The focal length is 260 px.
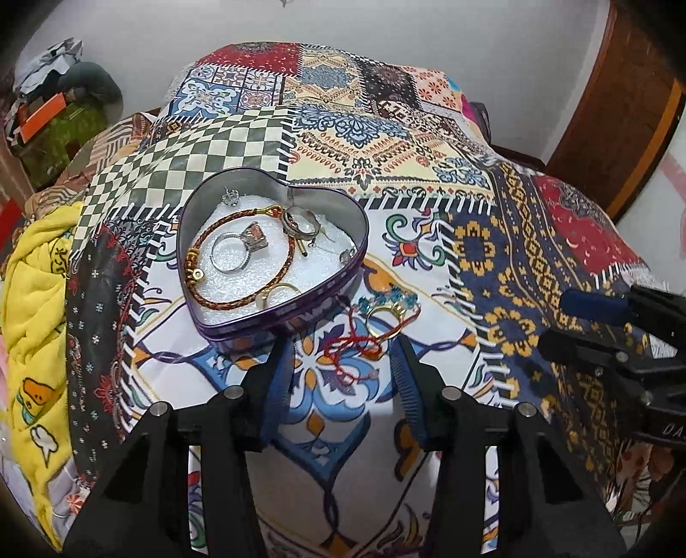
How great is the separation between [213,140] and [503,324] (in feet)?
0.814

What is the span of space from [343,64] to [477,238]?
0.575 metres

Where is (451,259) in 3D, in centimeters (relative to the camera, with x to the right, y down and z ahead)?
(7.4, -1.2, 17.2)

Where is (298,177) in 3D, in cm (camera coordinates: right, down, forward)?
(-3.3, -7.1, 17.7)

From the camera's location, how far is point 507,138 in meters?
1.452

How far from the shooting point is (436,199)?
17.8 centimetres

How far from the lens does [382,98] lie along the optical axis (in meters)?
0.470

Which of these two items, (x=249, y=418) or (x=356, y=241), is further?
(x=356, y=241)

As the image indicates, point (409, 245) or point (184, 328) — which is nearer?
point (184, 328)

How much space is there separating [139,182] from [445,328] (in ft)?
0.774

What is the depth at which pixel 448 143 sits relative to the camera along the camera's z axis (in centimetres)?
24.7

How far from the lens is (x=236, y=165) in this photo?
175 millimetres

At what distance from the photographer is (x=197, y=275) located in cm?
11.1

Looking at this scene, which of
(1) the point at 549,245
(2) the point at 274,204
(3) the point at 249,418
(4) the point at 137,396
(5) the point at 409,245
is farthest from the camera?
(1) the point at 549,245

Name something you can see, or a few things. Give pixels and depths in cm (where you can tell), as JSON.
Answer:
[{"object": "stone", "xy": [254, 235], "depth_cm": 12.8}, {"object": "bed", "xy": [493, 241], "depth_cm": 18.3}, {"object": "gold ring", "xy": [279, 294]}, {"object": "banded ring", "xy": [300, 221]}]

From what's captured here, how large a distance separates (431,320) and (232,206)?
0.426 ft

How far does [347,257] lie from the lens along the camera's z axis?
0.128m

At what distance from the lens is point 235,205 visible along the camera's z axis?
13.8cm
